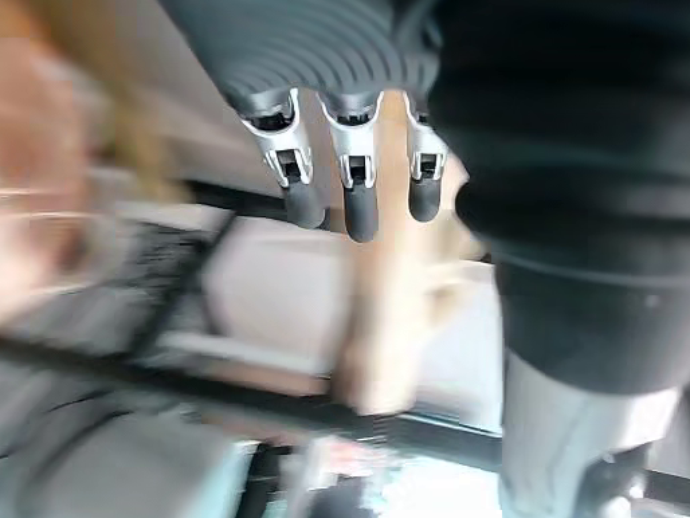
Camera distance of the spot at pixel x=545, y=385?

I'd say 65 mm.

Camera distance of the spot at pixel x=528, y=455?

I'd say 73 mm.

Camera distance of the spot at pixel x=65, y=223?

I'd say 396 mm.

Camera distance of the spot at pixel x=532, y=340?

I'd say 63 mm.

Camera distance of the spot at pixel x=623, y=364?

I'd say 55 mm.

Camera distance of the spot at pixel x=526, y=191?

I'd say 52 mm.

